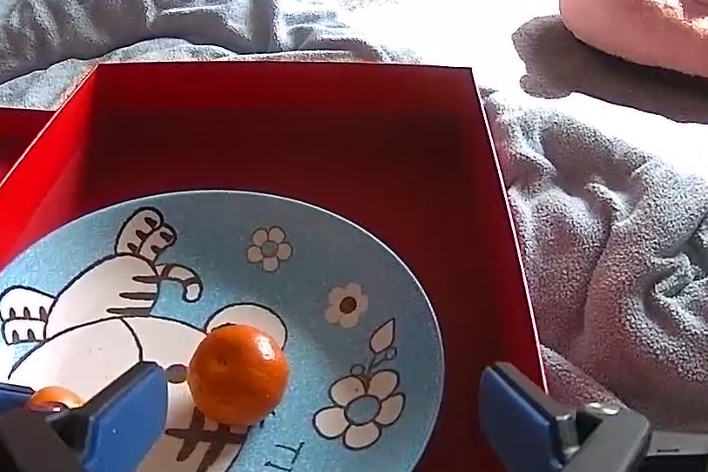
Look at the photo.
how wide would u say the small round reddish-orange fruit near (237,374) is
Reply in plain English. That'd be about 3.7 cm.
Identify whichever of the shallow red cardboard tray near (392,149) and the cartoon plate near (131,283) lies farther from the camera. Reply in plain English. That would be the shallow red cardboard tray.
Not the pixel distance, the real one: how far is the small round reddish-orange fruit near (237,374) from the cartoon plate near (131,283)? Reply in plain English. 10.2 cm
